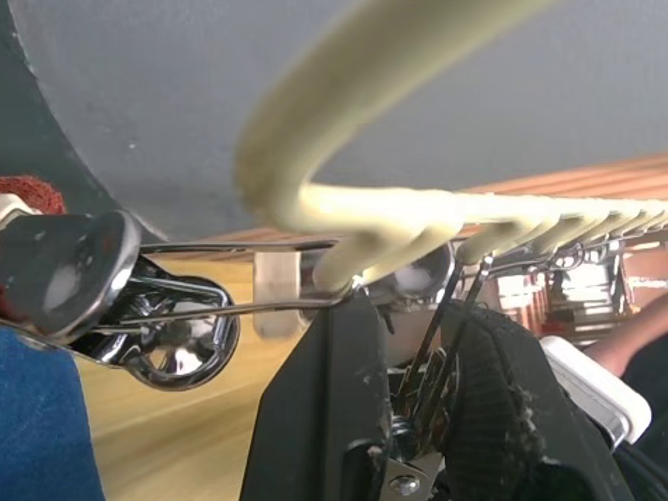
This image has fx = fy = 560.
- measured depth of the metal clip at (410, 406): 9.1 cm
- point (571, 368) depth: 16.9 cm
- less depth (point (410, 456) vs point (656, 496)): point (410, 456)
- point (317, 322) to the metal clip at (410, 406) dist: 2.4 cm
- point (371, 425) range from camera: 6.3 cm
- estimated depth of point (417, 494): 9.5 cm
- measured distance point (371, 425) to point (417, 494): 4.1 cm
